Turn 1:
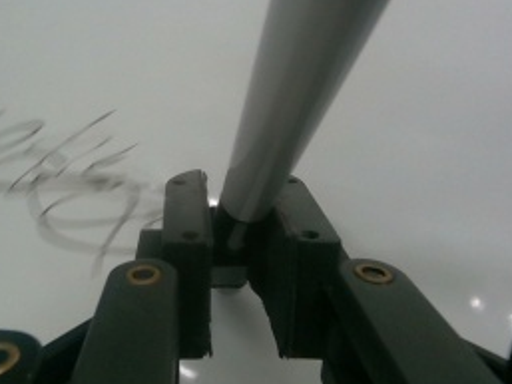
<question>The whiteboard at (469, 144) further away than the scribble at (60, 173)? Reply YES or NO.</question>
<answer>NO</answer>
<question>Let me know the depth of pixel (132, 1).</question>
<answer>16.1 cm</answer>
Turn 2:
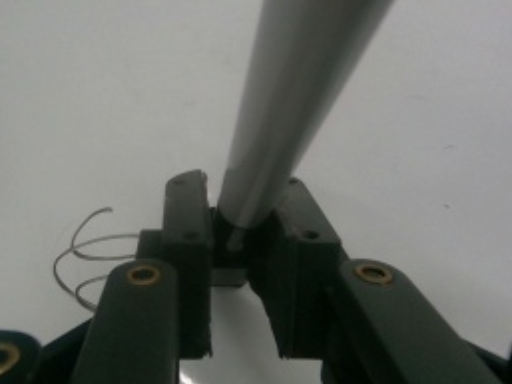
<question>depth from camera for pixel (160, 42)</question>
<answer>15.4 cm</answer>
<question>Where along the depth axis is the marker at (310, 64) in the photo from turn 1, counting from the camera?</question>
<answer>5.0 cm</answer>
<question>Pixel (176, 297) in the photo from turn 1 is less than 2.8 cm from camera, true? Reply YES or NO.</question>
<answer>NO</answer>
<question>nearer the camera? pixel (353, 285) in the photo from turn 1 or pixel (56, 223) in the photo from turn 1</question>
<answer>pixel (353, 285) in the photo from turn 1</answer>
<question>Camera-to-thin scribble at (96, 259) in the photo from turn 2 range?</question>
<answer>13.1 cm</answer>
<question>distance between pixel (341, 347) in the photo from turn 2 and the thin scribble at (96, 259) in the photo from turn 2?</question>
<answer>8.6 cm</answer>
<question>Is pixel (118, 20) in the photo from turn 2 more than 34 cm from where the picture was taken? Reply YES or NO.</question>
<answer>NO</answer>
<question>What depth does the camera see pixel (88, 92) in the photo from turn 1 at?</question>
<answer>15.4 cm</answer>
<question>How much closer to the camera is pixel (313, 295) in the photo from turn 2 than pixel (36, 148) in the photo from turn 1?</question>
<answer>7.6 cm</answer>
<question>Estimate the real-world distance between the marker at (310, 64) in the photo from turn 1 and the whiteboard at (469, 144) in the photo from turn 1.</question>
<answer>8.1 cm</answer>
